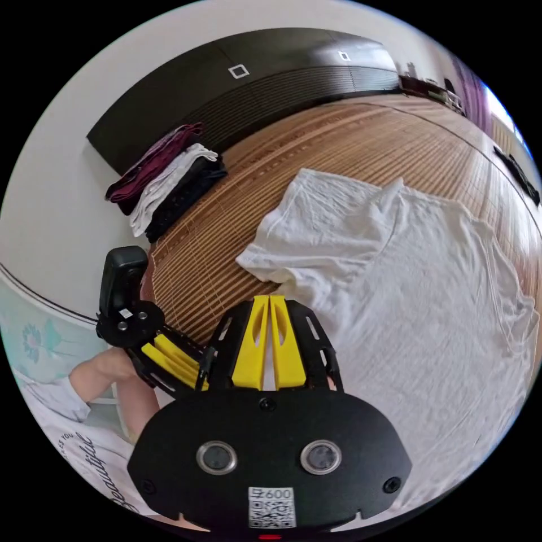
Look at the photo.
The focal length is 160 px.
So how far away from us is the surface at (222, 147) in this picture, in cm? Its depth is about 58.8 centimeters.
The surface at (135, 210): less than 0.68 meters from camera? Yes
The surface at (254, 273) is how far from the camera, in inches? Looks like 7.9 inches.
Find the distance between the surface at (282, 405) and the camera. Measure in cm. It's roughly 4.3 centimeters from the lens.
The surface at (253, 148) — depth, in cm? Somewhere near 40.6 centimeters.
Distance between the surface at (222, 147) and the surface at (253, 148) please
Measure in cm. roughly 32.6 centimeters
